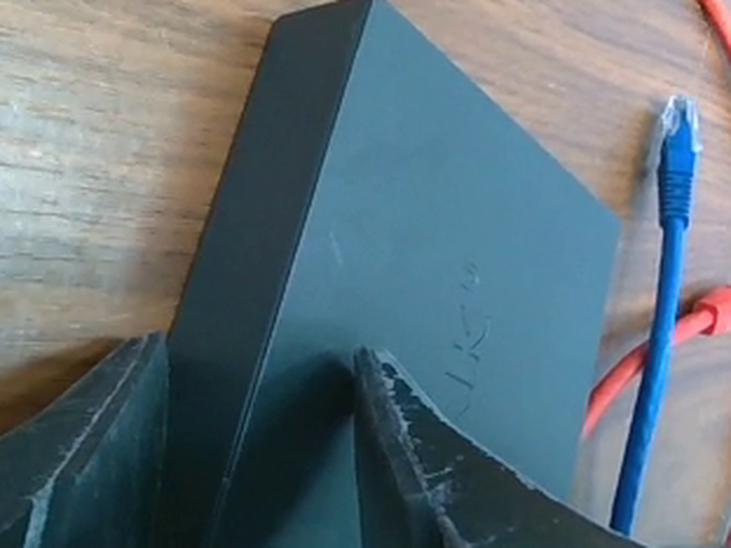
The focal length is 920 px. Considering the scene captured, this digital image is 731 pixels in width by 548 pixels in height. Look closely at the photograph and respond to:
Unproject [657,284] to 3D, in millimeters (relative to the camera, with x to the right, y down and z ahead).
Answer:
(92, 3, 296)

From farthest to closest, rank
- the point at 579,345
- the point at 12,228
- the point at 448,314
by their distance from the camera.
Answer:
1. the point at 579,345
2. the point at 448,314
3. the point at 12,228

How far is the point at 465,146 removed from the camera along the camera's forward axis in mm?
176

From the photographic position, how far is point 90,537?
9.3 cm

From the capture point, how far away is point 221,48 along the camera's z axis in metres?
0.16

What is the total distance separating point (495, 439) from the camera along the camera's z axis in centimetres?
18.4

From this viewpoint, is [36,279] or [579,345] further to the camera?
[579,345]

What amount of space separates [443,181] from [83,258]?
0.222 ft

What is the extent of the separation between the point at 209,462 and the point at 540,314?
0.283 feet

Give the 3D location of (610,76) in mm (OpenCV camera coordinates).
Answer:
(73, -59, 273)

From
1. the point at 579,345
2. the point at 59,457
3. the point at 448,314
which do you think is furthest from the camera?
the point at 579,345

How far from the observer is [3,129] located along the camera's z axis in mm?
132

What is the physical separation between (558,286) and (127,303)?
0.315 feet

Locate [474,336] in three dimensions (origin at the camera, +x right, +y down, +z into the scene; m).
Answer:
(0.021, 0.012, 0.178)

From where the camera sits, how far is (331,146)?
0.491 ft

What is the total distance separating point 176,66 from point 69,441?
0.08 m

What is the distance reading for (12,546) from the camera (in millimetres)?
73

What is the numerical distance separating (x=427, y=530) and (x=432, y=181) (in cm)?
9.8

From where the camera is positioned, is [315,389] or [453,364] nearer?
[315,389]

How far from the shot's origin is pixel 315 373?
147 millimetres

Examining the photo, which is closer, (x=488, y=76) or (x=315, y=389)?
(x=315, y=389)

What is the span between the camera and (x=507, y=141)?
0.613 feet

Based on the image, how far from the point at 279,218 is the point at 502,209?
5.6 cm
